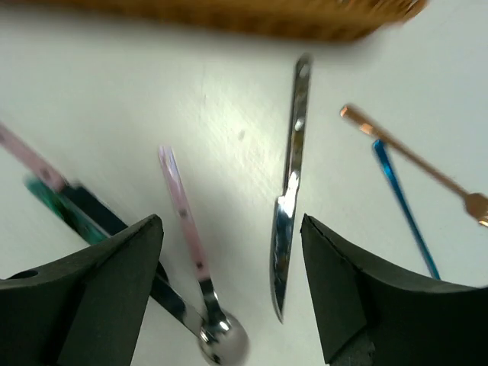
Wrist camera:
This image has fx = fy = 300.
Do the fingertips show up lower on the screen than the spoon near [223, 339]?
No

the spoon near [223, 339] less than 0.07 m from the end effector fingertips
No

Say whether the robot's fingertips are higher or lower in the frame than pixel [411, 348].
Higher

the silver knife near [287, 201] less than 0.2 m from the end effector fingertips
Yes

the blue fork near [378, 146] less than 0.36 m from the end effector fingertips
Yes

